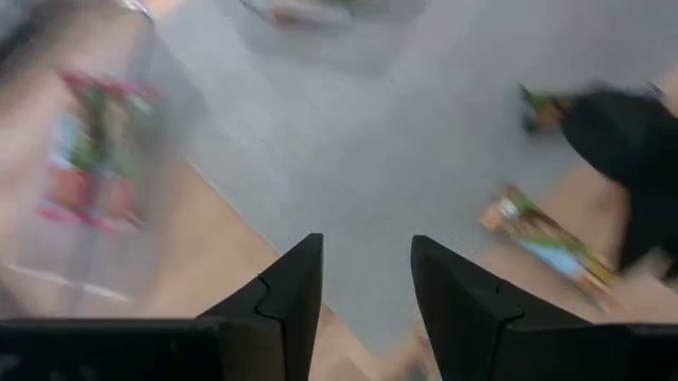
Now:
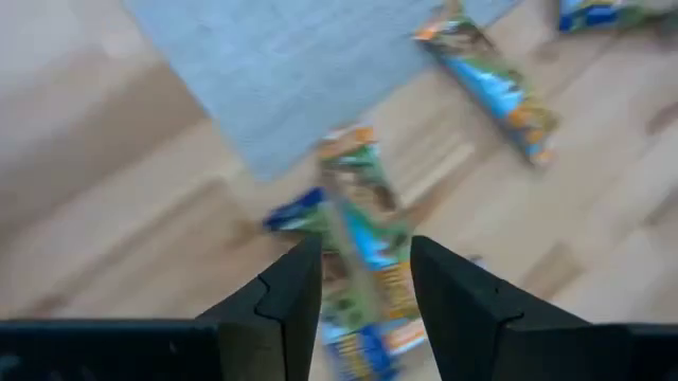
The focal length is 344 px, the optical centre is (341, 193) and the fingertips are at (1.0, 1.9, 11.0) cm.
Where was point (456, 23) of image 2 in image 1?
[517, 211]
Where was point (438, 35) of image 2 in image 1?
[503, 223]
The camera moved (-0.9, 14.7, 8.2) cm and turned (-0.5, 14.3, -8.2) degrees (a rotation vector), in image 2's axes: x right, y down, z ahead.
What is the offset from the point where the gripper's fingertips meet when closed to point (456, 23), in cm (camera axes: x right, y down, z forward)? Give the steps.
Match in image 1: (517, 211)
Lens distortion: small
With the camera's turn undone = (517, 211) rotated by (0.5, -14.3, 8.2) degrees = (416, 224)
Shift in y = 224 - 23 = 201 px
Pixels from centre = 224 - 193 = 31 px
Depth = (focal length * move down - pixels from centre * move ahead) / shift = (344 * 14.7 - 31 * 8.2) / 201 = (5056.8 - 254.2) / 201 = 4802.6 / 201 = 23.9 cm
Right of the camera = (x - centre x) * depth / focal length = (456 - 341) * 23.9 / 344 = 8.0 cm
Down from the camera = (y - centre y) * depth / focal length = (23 - 193) * 23.9 / 344 = -11.8 cm
Offset = (right, down, depth) - fingertips = (8.0, -11.8, 23.9) - (1.0, 1.9, 11.0) = (7.0, -13.7, 12.9) cm
Between the fingers? no
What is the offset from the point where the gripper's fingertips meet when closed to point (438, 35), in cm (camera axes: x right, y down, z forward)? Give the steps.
Match in image 1: (503, 223)
Lens distortion: small
With the camera's turn undone = (503, 223) rotated by (0.5, -14.3, 8.2) degrees = (402, 233)
Shift in y = 233 - 35 = 198 px
Pixels from centre = 233 - 193 = 40 px
Depth = (focal length * move down - pixels from centre * move ahead) / shift = (344 * 14.7 - 40 * 8.2) / 198 = (5056.8 - 328) / 198 = 4728.8 / 198 = 23.9 cm
Right of the camera = (x - centre x) * depth / focal length = (438 - 341) * 23.9 / 344 = 6.7 cm
Down from the camera = (y - centre y) * depth / focal length = (35 - 193) * 23.9 / 344 = -11.0 cm
Offset = (right, down, depth) - fingertips = (6.7, -11.0, 23.9) - (1.0, 1.9, 11.0) = (5.7, -12.9, 12.9) cm
Between the fingers? no
